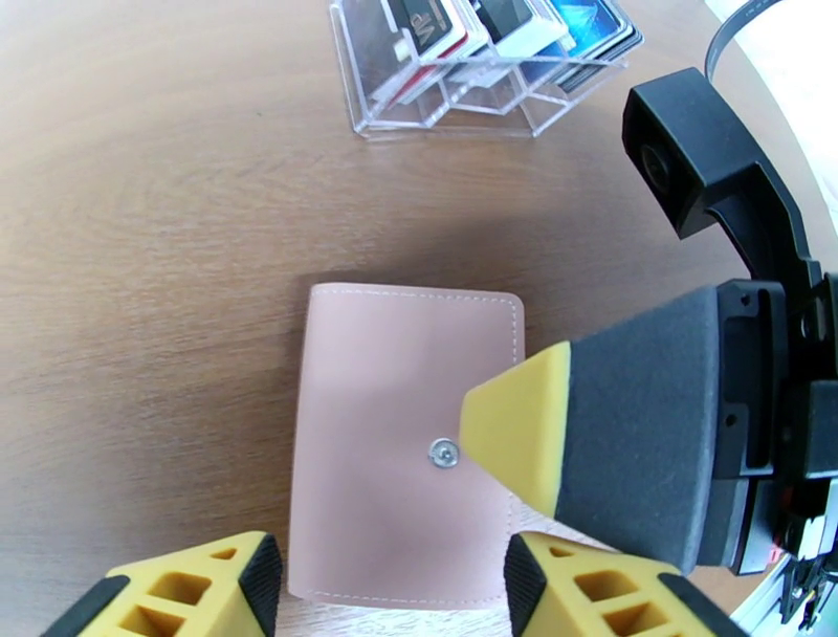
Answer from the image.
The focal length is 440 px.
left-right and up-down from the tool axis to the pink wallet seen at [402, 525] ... left: 0.002 meters, then down: 0.023 meters
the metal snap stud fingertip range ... 0.040 meters
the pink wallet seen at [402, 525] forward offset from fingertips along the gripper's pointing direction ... 0.024 meters
